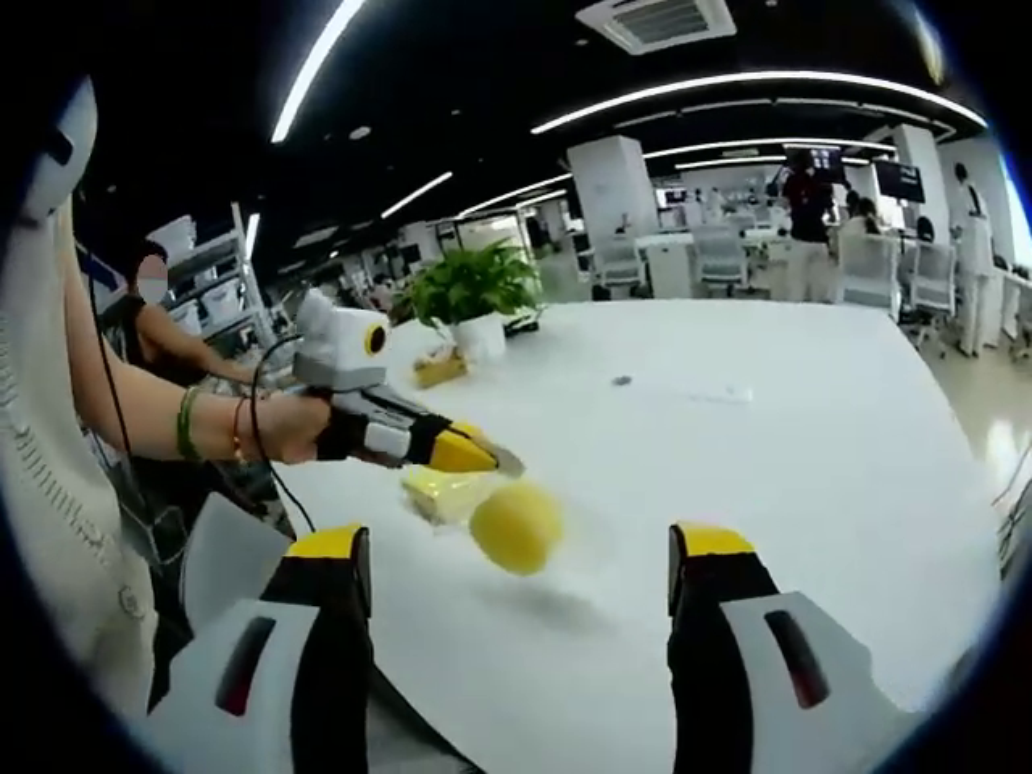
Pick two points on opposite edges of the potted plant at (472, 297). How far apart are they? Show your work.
Actual size ≈ 28.1 cm
Opposite edges: (449, 326), (513, 247)
Size in pixels = √((513 - 449)² + (326 - 247)²) = 102 px
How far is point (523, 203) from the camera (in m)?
5.157
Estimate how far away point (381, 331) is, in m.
0.263
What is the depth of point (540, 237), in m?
5.340
